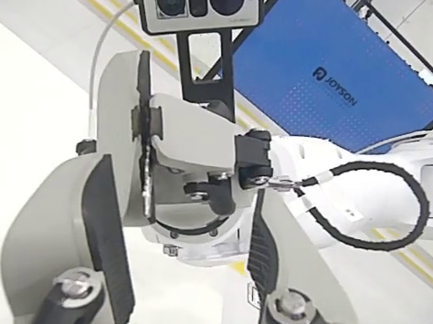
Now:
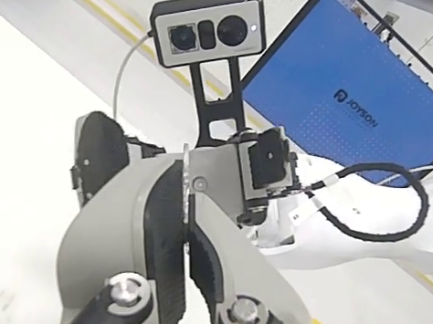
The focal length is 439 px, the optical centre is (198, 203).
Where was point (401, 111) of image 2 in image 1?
[379, 90]
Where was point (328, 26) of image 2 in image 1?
[307, 2]
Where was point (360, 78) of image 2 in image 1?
[339, 56]
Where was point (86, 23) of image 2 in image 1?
out of view
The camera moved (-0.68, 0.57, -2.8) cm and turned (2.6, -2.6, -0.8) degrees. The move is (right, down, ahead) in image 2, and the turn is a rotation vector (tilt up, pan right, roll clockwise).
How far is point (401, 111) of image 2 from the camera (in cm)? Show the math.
In image 1: (379, 90)
Lens distortion: small
Corrected for the turn = (379, 90) rotated by (-2.6, 2.6, 0.8) degrees = (402, 112)
Parallax in x = 402 - 401 = 1 px, too small to triangulate
Depth ≈ 320.3 cm
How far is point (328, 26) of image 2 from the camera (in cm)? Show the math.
In image 1: (307, 2)
Lens distortion: small
Corrected for the turn = (307, 2) rotated by (-2.6, 2.6, 0.8) degrees = (329, 25)
Parallax in x = 329 - 328 = 1 px, too small to triangulate
Depth ≈ 302.3 cm
